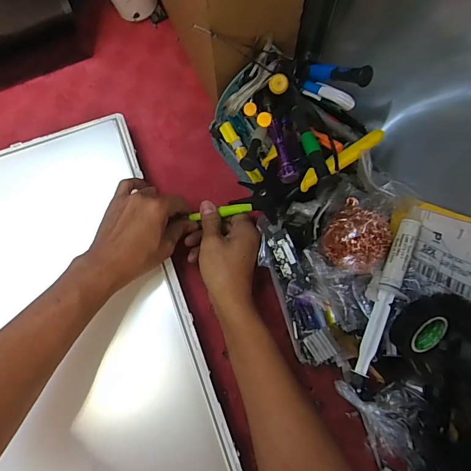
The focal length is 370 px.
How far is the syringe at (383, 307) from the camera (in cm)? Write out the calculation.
Opposite edges: (412, 219), (357, 374)
Actual span: about 15.0 cm
Apparent span = sqrt((412 - 357)^2 + (374 - 219)^2) = 164 px
Depth = focal length * actual span / apparent span = 370 * 15.0 / 164 = 33.8 cm
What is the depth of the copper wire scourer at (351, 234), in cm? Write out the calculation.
Opposite edges: (377, 211), (341, 267)
Actual span: about 6.5 cm
Apparent span = sqrt((377 - 341)^2 + (267 - 211)^2) = 67 px
Depth = focal length * actual span / apparent span = 370 * 6.5 / 67 = 35.9 cm
